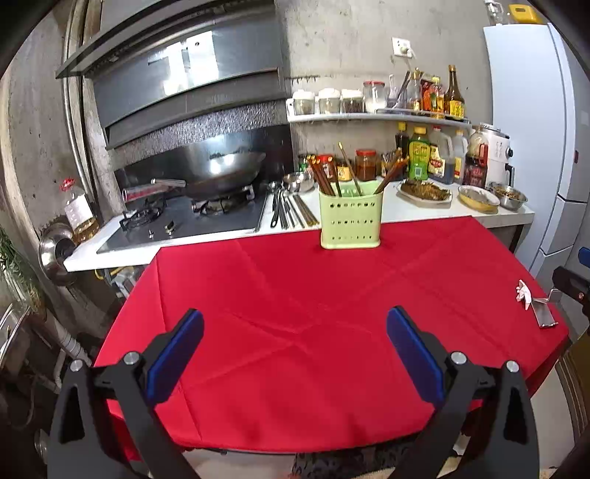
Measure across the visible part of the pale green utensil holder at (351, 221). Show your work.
Physical size ~ 16.0 cm
Opposite edges: (350, 181), (352, 248)
Size in pixels = sqrt((352 - 350)**2 + (248 - 181)**2) = 67 px
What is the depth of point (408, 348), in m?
0.09
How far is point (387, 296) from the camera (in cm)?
38.6
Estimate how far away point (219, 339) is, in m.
0.35
